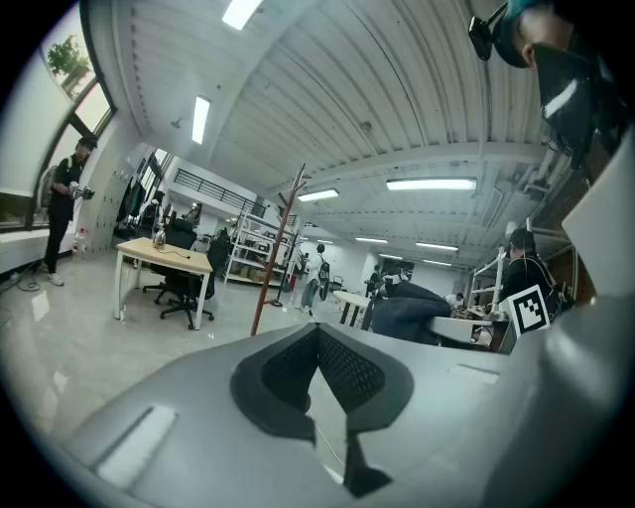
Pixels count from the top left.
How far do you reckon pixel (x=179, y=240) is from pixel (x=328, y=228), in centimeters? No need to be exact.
428 centimeters.

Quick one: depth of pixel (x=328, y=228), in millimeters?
5179 millimeters.

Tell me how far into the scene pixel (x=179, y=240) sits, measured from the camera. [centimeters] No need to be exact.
181 centimeters.

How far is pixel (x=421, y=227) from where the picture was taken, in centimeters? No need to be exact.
355 centimeters.

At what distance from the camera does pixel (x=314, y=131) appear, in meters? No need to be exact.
1.75 meters.

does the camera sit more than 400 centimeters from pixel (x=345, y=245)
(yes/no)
Yes.

